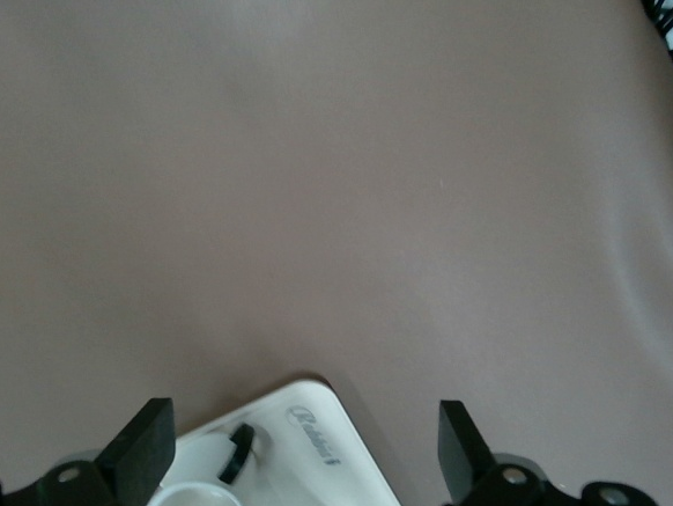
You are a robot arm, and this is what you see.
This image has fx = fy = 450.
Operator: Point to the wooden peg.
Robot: This photo doesn't show any wooden peg.
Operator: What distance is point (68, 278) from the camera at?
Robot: About 44.0 centimeters.
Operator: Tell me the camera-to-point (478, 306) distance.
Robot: Somewhere near 46.9 centimeters.
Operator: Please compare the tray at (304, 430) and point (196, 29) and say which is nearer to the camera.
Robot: The closer one is point (196, 29).
